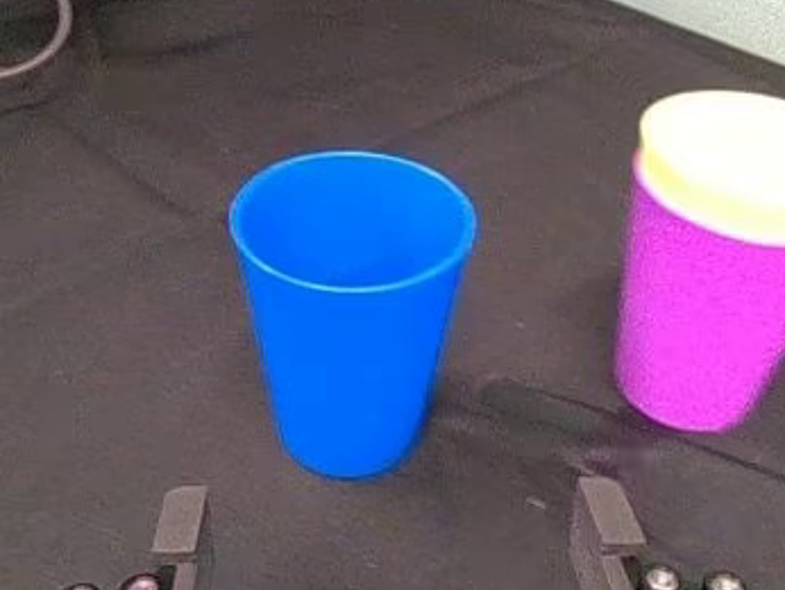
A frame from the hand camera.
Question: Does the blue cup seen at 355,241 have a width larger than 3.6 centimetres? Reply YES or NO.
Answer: YES

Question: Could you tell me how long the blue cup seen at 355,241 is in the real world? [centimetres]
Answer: 9.3

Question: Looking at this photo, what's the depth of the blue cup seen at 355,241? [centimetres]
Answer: 27.7

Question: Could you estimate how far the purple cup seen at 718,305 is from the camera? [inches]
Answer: 9.7

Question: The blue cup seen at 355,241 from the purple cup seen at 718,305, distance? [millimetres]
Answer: 106

